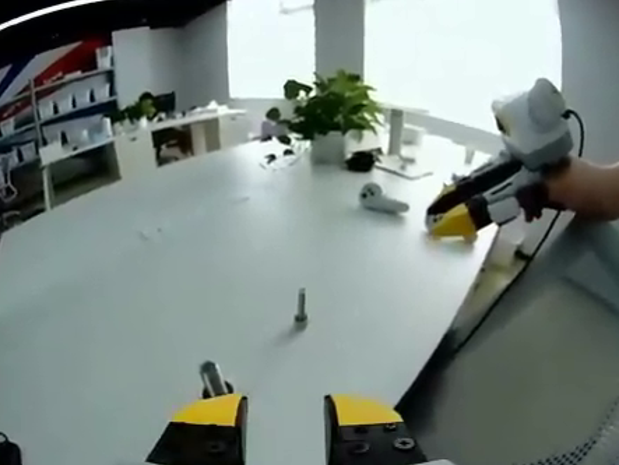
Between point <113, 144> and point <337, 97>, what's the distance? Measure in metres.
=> 2.69 meters.
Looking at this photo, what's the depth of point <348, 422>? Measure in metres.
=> 0.08 meters.
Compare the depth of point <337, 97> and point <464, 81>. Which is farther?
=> Point <464, 81>.
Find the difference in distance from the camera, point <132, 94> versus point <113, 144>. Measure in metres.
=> 1.98 meters.
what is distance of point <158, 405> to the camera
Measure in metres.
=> 0.26 meters.
